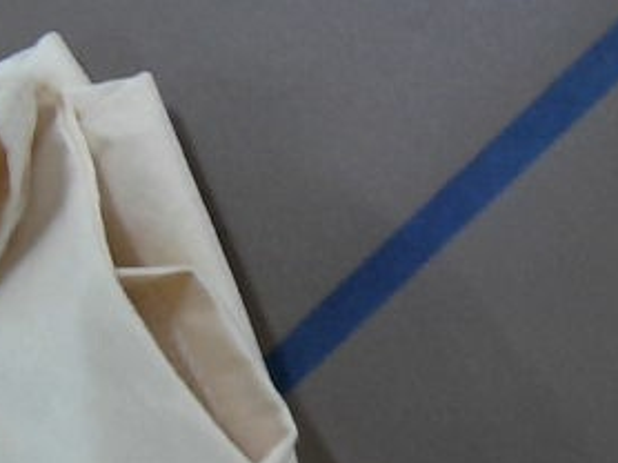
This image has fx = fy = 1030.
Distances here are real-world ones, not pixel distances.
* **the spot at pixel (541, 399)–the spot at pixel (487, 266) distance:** 30 millimeters.
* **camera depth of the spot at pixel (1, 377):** 233 millimeters.
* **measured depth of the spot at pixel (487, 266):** 214 millimeters.
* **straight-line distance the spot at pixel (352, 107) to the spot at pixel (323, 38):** 18 millimeters.
